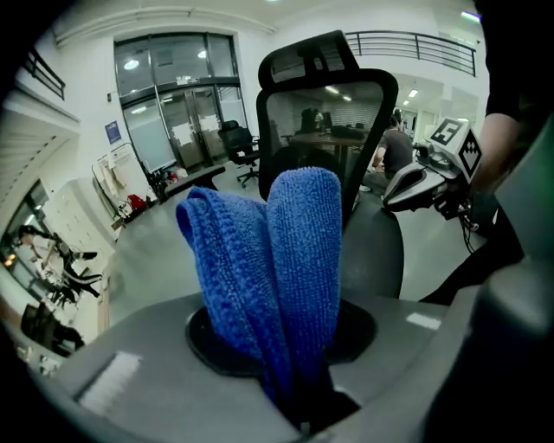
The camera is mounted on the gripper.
For this image, determine the depth of the spot at pixel (180, 269).

Depth: 41.0 in.

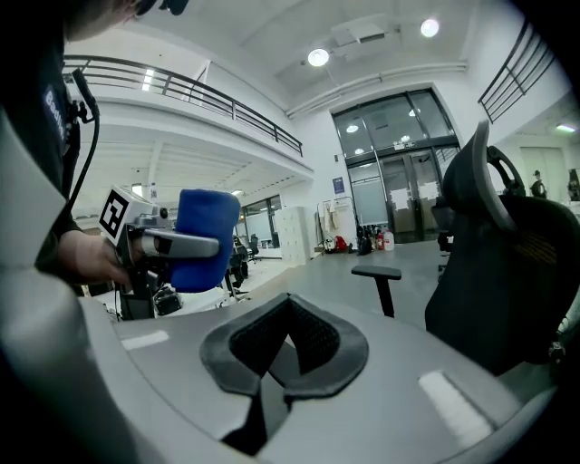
For this image, determine the depth of the spot at pixel (365, 309).

Depth: 50.1 in.

